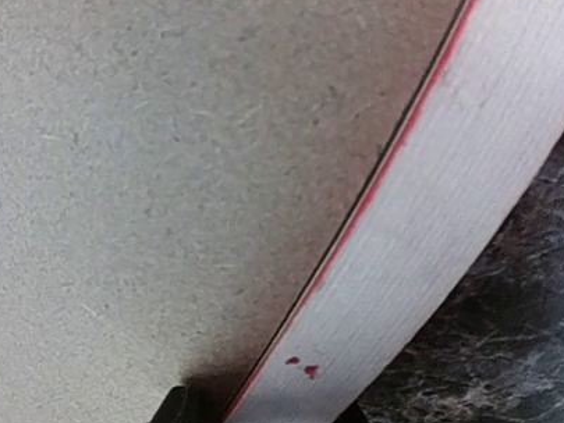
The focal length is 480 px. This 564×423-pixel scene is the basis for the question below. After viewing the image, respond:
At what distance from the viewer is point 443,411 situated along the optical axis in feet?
0.31

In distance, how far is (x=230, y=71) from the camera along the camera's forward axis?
62 mm

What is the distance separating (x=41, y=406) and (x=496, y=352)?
125 millimetres

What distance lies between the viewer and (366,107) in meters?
0.06

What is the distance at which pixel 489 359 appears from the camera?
0.277 ft

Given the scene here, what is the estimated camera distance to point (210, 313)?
8.3 cm

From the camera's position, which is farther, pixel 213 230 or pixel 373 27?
pixel 213 230

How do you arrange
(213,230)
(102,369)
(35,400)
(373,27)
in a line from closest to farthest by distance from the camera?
(373,27), (213,230), (102,369), (35,400)

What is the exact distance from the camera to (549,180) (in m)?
0.07

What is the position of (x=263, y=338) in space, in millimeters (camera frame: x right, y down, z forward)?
(-3, 23, 83)

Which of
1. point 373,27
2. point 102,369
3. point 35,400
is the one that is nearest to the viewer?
point 373,27

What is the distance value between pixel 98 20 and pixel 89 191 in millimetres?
30

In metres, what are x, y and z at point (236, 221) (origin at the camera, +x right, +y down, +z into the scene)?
(-0.007, 0.002, 0.072)

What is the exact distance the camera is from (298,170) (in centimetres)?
6.5

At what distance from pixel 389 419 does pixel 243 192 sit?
0.213 feet

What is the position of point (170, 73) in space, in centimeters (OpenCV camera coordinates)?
(-1.6, -1.9, 6.4)

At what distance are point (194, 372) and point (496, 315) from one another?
0.195 ft

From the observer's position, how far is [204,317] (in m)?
0.08

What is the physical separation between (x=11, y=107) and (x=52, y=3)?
2.2 centimetres

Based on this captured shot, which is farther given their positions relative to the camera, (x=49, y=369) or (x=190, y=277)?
(x=49, y=369)

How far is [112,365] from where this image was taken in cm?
10.1

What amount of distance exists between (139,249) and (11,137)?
0.107 ft

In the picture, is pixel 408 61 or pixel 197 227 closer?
pixel 408 61
